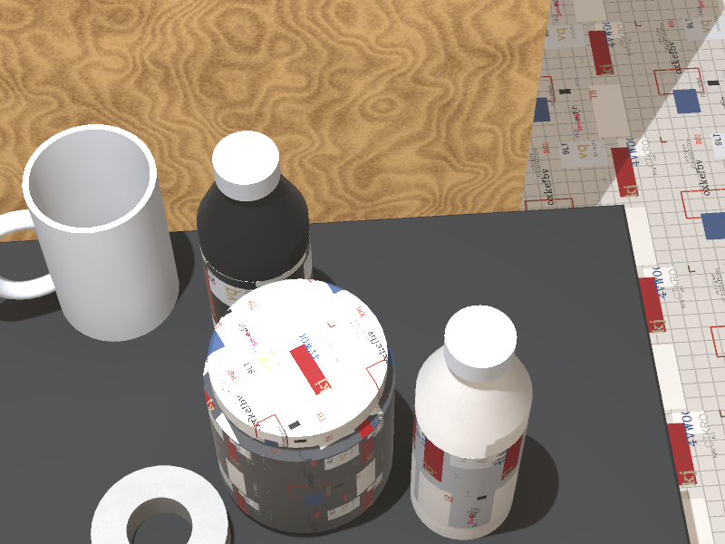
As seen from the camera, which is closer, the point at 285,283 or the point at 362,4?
the point at 285,283

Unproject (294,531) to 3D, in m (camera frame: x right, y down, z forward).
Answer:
(-0.034, 0.127, 0.750)

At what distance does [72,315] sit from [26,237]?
557 millimetres

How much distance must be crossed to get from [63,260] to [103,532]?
5.29 inches

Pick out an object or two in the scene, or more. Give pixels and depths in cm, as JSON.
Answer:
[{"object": "jar", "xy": [301, 404], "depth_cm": 67.4}]

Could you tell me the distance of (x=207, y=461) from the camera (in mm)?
778

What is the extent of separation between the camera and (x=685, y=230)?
5.481 feet

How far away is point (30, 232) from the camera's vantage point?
1337 mm

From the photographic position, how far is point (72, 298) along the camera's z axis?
0.787 m

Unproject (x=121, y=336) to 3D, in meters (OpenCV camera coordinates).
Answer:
(-0.128, 0.034, 0.812)

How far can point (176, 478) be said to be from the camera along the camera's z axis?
0.752m

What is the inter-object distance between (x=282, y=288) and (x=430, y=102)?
544 mm

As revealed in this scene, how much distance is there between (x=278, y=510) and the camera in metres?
0.730

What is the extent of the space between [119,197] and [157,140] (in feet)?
1.433

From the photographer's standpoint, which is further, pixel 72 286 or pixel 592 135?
pixel 592 135

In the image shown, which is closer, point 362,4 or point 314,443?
point 314,443

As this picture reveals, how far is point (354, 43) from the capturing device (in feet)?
3.791

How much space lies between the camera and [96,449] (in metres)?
0.782
